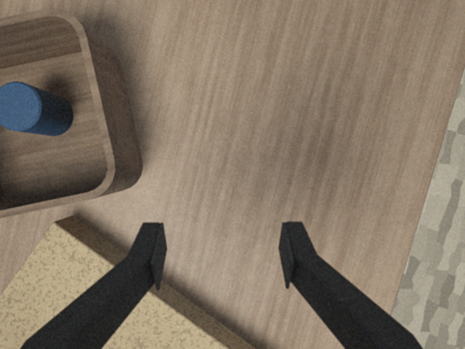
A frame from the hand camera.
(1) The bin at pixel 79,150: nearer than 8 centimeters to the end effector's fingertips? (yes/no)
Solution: No.
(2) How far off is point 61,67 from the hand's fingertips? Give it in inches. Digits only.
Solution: 8.7
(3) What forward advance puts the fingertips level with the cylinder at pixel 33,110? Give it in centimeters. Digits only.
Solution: 11.5
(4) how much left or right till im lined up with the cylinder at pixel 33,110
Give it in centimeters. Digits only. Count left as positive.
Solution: 12.9
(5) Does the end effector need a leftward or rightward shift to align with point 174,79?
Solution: left
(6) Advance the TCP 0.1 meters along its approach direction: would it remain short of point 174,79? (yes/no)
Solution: Yes.
